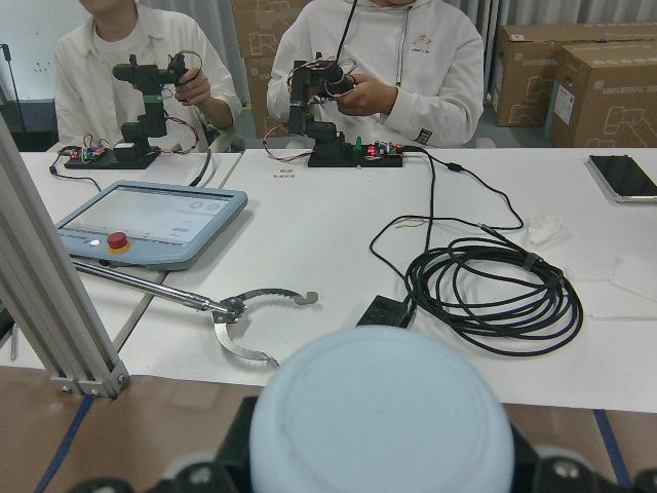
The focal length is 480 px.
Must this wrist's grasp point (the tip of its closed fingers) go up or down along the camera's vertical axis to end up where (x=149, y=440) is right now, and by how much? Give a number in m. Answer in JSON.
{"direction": "down", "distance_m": 0.118}

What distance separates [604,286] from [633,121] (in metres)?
2.055

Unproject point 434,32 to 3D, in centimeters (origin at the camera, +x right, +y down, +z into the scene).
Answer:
(26.8, -55.2, 123.0)

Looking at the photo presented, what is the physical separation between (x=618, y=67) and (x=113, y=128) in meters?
2.124

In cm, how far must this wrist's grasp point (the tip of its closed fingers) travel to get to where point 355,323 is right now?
48.0

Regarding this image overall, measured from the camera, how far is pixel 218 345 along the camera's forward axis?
24.43 inches

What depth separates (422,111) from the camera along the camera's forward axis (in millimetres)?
1176

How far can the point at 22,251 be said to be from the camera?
0.364 m

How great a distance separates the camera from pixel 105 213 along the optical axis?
85.1 centimetres

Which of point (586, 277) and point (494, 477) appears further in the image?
point (586, 277)

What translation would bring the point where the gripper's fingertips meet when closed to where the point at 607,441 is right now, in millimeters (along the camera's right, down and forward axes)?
(223, 107, 243)

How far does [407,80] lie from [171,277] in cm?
81.4

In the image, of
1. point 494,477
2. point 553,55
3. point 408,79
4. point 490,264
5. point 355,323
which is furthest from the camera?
point 553,55

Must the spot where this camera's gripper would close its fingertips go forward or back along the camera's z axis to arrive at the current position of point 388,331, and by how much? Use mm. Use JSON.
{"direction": "back", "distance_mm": 21}

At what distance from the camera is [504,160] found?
96.5cm

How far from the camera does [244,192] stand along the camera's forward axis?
0.864 m

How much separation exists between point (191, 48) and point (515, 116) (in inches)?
82.14

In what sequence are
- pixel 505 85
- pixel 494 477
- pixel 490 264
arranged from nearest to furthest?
pixel 494 477 → pixel 490 264 → pixel 505 85

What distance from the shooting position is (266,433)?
11.4cm

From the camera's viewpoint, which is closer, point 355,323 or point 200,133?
point 355,323

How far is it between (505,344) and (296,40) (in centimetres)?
103.3

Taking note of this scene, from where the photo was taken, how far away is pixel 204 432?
43.5cm

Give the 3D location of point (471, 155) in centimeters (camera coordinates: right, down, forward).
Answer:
(29.2, -18.9, 99.1)

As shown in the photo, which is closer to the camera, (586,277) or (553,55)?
(586,277)

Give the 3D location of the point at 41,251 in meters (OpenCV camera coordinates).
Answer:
(-0.222, 0.003, 0.367)

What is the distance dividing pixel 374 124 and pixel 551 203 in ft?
1.706

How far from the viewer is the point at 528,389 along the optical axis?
1.766 ft
